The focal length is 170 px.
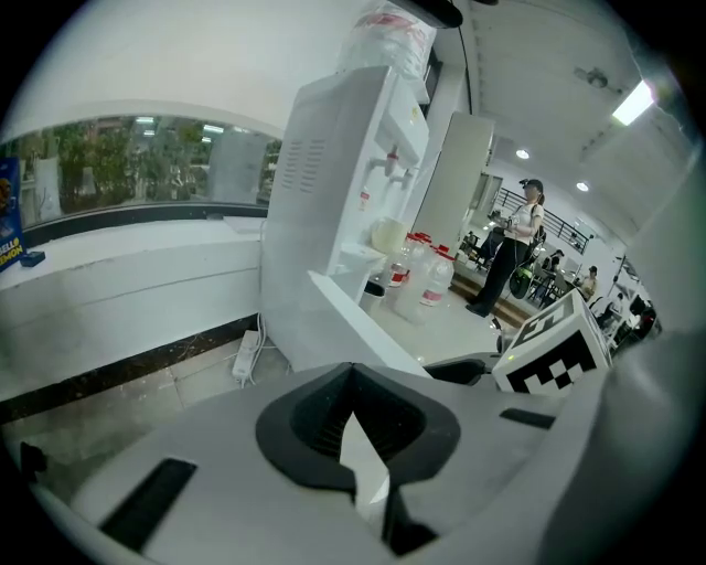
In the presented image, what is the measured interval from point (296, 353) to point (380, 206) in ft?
1.598

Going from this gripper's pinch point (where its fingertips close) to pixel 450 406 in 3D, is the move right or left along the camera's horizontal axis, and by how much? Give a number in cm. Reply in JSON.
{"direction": "right", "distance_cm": 3.5}

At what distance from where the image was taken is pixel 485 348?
104.5 centimetres

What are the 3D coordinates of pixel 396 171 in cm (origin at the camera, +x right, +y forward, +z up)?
(12.7, 40.9, 30.9)

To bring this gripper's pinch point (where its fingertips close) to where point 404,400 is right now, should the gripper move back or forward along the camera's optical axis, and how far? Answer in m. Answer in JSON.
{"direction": "back", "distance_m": 0.046}

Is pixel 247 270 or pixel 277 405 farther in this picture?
pixel 247 270

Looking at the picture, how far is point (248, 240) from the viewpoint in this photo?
17.71 inches

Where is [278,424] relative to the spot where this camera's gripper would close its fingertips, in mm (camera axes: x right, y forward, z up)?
(-35, -62, 0)

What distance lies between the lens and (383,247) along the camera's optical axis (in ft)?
1.456

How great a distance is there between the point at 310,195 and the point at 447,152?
1708 millimetres

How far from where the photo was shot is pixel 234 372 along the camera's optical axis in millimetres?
423

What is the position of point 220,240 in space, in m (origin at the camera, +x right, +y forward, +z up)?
(-0.367, 0.389, 0.117)

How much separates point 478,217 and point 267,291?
4892 millimetres

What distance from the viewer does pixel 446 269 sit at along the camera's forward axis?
90.0cm

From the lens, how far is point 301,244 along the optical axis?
14.67 inches

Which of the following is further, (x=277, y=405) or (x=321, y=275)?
(x=321, y=275)

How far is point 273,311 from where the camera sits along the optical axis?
1.710 feet

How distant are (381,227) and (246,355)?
0.589 meters

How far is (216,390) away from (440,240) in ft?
5.999

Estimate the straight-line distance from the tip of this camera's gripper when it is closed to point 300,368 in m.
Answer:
0.422

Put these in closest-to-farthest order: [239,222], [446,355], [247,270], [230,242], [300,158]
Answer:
[300,158]
[230,242]
[247,270]
[239,222]
[446,355]

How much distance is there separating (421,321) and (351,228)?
90.1 cm

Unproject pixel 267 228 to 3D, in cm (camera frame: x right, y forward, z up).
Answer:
(-24.8, 45.2, 15.7)

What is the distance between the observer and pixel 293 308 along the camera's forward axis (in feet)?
1.439

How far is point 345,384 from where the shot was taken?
0.310ft

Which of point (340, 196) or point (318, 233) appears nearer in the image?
point (340, 196)

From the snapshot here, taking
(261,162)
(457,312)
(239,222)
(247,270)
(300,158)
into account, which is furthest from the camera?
(457,312)
